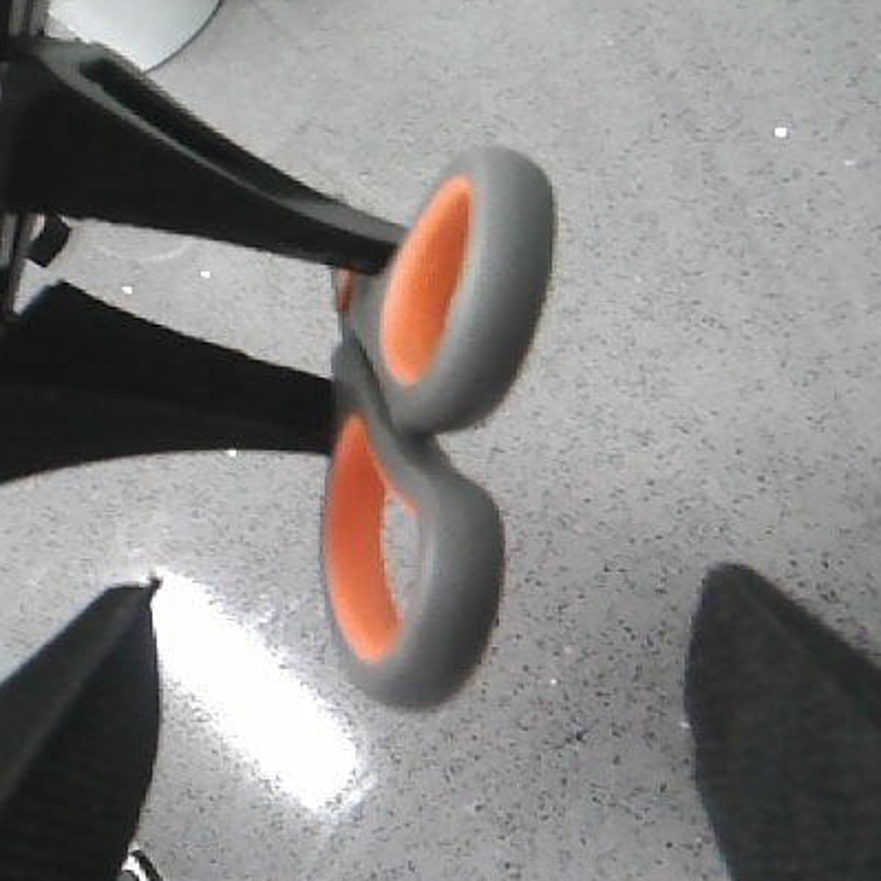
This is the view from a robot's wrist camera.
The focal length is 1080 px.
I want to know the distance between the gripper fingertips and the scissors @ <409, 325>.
The scissors @ <409, 325> is 0.058 m away.
